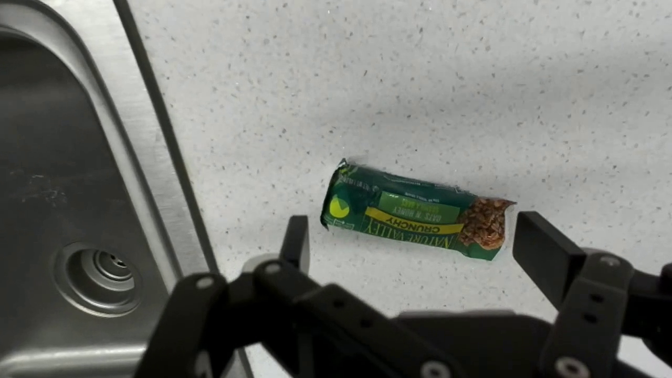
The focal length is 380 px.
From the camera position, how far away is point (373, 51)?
0.756 ft

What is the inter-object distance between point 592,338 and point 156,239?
28.9 centimetres

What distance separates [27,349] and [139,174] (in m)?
0.43

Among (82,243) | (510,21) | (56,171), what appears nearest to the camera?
(510,21)

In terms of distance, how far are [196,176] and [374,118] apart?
0.13 metres

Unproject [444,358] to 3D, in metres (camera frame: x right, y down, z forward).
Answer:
(0.020, 0.032, 0.071)

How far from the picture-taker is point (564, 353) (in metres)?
0.07

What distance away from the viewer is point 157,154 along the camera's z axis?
261 millimetres

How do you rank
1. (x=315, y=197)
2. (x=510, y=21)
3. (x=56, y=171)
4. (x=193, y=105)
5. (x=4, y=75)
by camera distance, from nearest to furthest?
(x=510, y=21) < (x=193, y=105) < (x=315, y=197) < (x=4, y=75) < (x=56, y=171)

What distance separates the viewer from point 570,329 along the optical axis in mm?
79

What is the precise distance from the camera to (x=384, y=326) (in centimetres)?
8.1

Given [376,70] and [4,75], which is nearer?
[376,70]

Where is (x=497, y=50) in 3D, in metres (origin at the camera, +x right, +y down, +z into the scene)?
(0.094, -0.080, 0.228)

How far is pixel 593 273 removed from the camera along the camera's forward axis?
105 mm

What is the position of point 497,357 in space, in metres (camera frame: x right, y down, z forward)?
(0.034, 0.037, 0.081)

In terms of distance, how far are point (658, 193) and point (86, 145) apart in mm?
506

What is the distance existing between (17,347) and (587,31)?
28.17 inches

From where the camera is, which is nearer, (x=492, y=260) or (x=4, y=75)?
(x=492, y=260)

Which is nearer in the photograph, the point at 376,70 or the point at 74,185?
the point at 376,70

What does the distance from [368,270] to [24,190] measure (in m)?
0.40

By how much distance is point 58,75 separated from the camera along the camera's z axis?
0.37 m

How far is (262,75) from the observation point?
0.783ft

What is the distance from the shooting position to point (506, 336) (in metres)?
0.09
